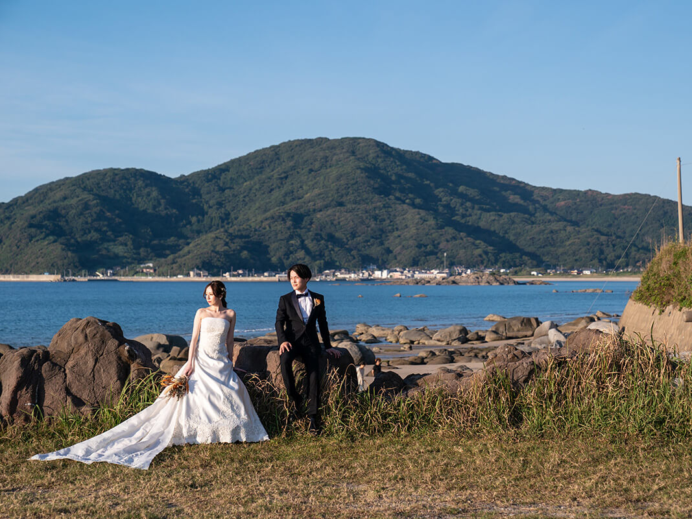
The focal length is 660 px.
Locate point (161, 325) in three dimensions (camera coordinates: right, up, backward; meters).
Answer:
(-14.65, -5.25, -53.04)

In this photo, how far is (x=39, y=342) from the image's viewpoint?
40166 mm

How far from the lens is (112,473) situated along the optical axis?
6.83 meters

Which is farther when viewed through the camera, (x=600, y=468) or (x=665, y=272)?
(x=665, y=272)

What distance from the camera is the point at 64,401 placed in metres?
8.68

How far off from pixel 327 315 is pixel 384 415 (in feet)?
177

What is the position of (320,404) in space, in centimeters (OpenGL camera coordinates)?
(-33, -188, -858)

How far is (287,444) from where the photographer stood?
7931mm

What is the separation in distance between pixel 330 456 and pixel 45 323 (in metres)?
53.2

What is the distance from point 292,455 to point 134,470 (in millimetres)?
1682

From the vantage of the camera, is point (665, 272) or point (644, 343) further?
point (665, 272)

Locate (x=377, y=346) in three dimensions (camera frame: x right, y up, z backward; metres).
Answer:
(1.65, -4.52, -34.26)

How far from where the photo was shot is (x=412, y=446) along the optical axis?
7804 millimetres

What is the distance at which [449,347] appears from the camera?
108 feet

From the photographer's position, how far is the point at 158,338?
30.2 meters

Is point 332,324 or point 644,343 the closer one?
point 644,343

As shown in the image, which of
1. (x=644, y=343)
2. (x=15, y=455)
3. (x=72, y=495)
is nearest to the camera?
(x=72, y=495)

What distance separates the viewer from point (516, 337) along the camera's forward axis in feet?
122

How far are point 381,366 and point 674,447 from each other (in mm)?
18218

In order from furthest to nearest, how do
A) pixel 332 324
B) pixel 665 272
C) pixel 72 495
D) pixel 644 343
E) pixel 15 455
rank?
1. pixel 332 324
2. pixel 665 272
3. pixel 644 343
4. pixel 15 455
5. pixel 72 495

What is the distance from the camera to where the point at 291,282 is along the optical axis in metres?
8.79

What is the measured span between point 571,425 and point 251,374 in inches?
165

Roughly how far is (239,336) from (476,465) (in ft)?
106
